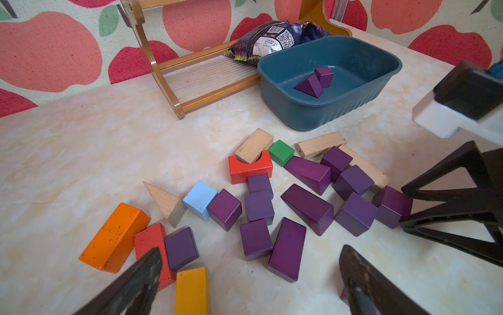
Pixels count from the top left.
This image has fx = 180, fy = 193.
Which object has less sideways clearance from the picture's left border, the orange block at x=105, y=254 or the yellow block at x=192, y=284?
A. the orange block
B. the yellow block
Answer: A. the orange block
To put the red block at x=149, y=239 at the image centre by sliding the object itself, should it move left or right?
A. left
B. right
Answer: B. right
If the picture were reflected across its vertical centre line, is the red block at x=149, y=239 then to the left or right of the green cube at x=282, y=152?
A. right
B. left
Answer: A. right
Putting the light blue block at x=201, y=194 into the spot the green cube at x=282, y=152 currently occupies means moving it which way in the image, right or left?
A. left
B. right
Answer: B. right
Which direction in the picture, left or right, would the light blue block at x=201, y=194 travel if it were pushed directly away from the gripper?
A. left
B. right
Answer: A. left
